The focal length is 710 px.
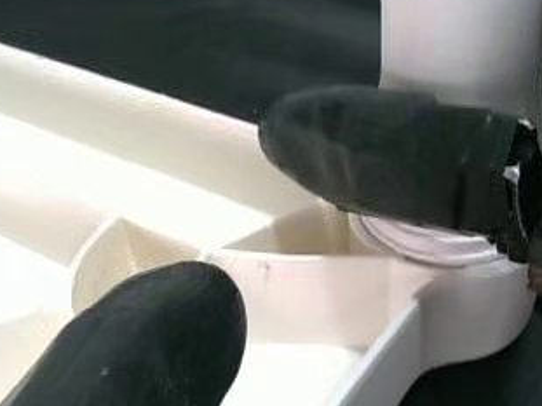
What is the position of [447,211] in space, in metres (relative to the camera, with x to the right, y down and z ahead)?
(0.033, 0.002, 0.132)

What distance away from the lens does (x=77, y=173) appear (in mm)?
241

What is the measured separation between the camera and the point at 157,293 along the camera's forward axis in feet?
0.279

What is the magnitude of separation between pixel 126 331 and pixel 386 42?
10.3 centimetres

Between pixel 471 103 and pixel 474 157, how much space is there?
0.029m

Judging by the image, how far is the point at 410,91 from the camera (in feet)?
0.507

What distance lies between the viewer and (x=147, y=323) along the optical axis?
78mm

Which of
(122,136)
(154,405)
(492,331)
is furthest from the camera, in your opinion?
(122,136)

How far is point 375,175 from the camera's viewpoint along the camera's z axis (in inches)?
5.50

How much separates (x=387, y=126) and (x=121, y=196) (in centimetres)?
11.5

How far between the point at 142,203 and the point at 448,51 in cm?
11.3

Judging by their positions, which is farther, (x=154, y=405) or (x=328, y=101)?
(x=328, y=101)

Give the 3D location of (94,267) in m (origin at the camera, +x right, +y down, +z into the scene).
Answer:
(-0.046, 0.018, 0.198)

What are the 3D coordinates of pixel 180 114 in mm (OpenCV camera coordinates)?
(-25, -25, 212)

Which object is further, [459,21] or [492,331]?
[492,331]

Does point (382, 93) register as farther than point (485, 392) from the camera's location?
No

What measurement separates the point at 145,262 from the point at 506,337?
104 millimetres

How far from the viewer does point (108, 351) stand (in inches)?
2.86

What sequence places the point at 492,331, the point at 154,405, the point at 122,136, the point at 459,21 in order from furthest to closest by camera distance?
1. the point at 122,136
2. the point at 492,331
3. the point at 459,21
4. the point at 154,405

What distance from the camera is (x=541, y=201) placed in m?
0.128

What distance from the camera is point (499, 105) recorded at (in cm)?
15.0

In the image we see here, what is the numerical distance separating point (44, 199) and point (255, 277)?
0.286ft

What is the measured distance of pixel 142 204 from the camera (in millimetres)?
223
